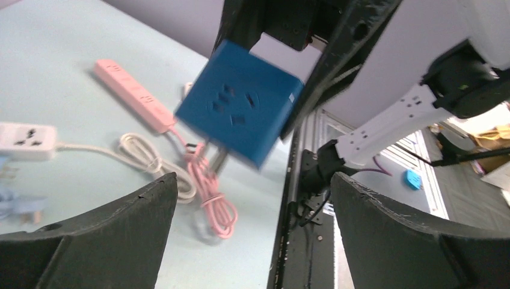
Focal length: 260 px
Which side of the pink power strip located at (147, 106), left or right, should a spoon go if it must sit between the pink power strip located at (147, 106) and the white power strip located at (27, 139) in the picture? left
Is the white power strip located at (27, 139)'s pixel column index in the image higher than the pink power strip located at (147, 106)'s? no
